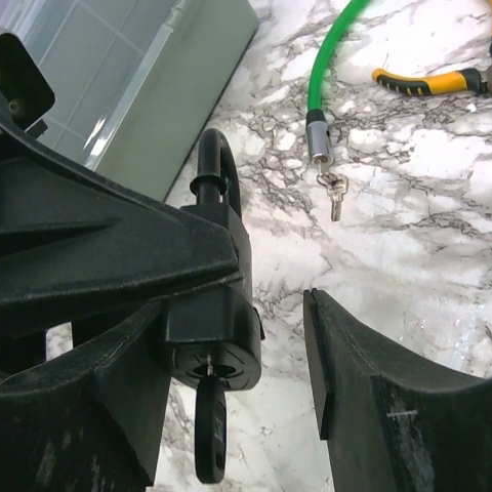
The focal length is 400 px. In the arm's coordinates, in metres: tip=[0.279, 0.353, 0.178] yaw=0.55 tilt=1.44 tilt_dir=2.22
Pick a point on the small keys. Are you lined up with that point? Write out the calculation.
Small keys: at (335, 193)
Spot straight below the gripper: (242, 301)
Offset right in the image ≈ -0.024 m (measured parallel to the ground, though from here the point appears right of the landing spot)
Offset up in the image ≈ 0.158 m
Image right, in the arm's axes = (cos(yaw), sin(yaw)) = (cos(0.55), sin(0.55)) = (0.853, 0.523)
Image up, in the arm's axes = (-sin(yaw), cos(yaw)) = (-0.523, 0.853)
Move = offset right × image right + offset up × image up = -0.024 × (0.853, 0.523) + 0.158 × (-0.523, 0.853) = (-0.103, 0.122) m
Goal = tip + move = (0.279, 0.353) + (-0.103, 0.122) = (0.176, 0.475) m
Length of the move = √((-0.103)² + 0.122²) = 0.160 m
Lined up (within 0.02 m)? 0.160 ≥ 0.02, so no
